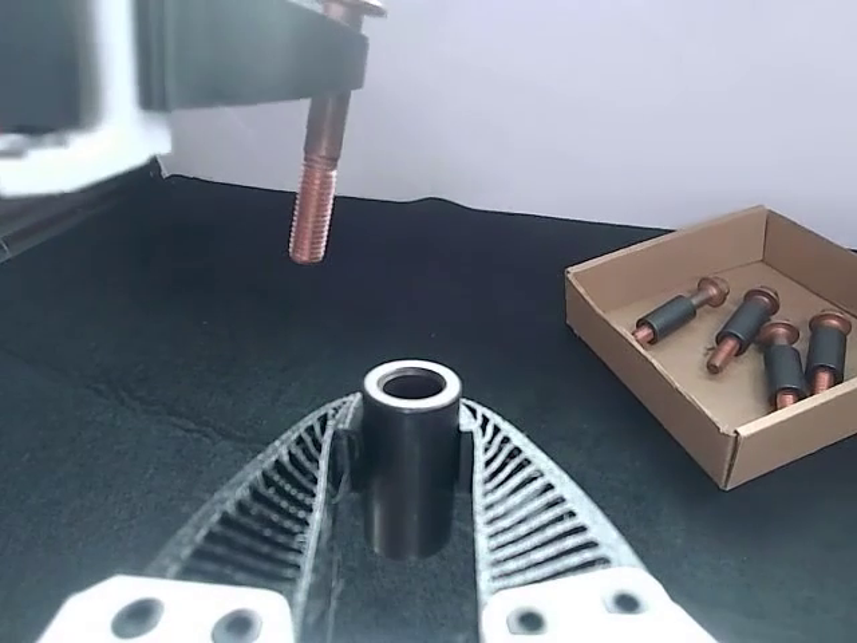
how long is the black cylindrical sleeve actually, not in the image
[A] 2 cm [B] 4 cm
B
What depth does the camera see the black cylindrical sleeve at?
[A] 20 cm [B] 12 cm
B
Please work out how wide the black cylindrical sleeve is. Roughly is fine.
2 cm
